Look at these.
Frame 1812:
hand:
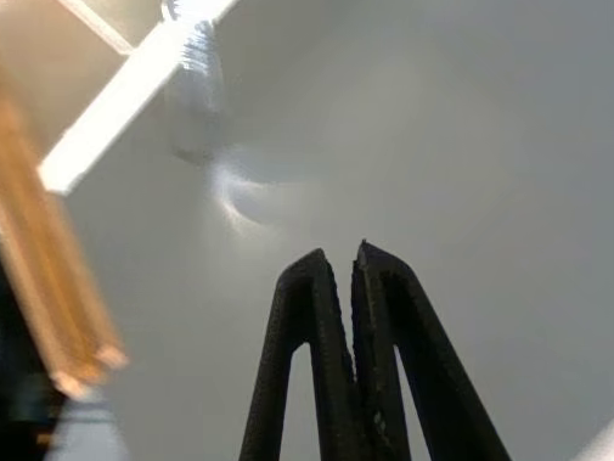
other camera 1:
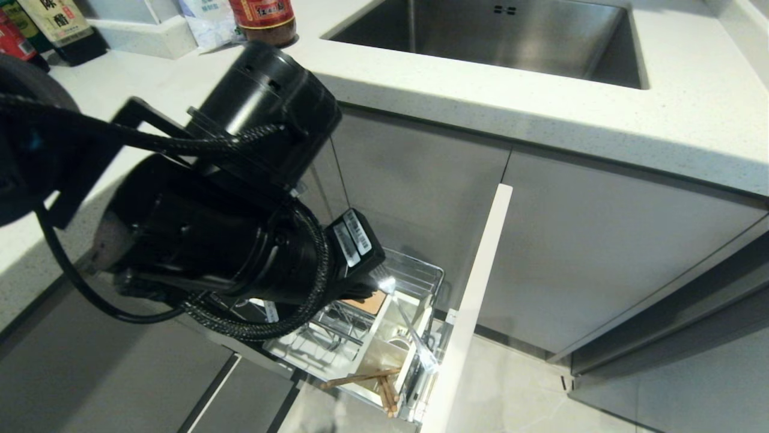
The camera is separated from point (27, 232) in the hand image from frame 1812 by 26.2 cm.
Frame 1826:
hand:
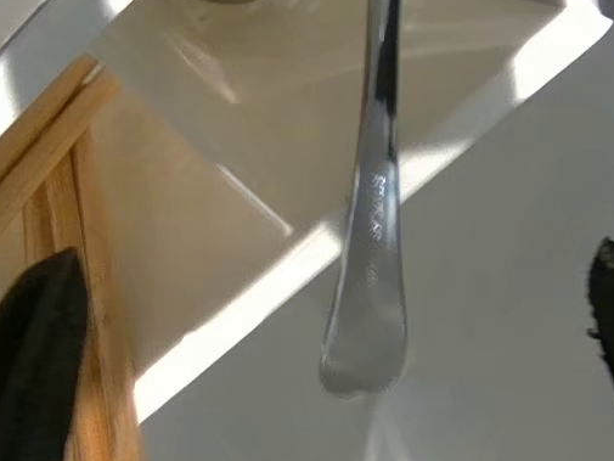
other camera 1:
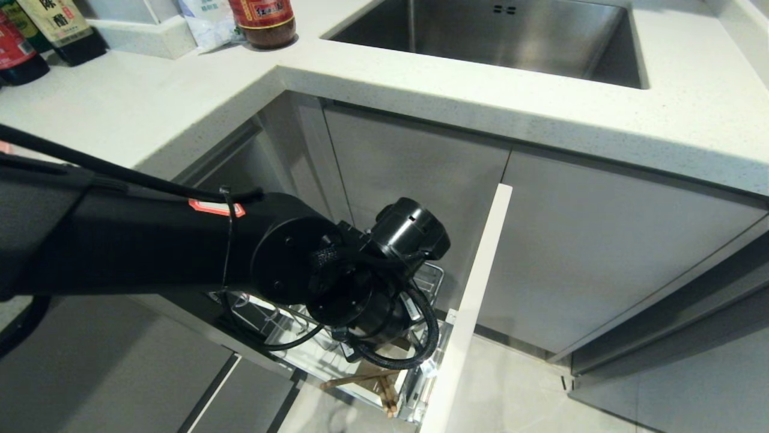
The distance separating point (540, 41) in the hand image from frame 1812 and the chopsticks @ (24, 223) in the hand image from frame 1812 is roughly 17.7 cm.
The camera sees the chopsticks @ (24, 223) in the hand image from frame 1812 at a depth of 26.4 cm.
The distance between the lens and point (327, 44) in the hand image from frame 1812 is 30.4 cm.
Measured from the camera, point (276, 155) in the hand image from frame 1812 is 29.6 cm away.
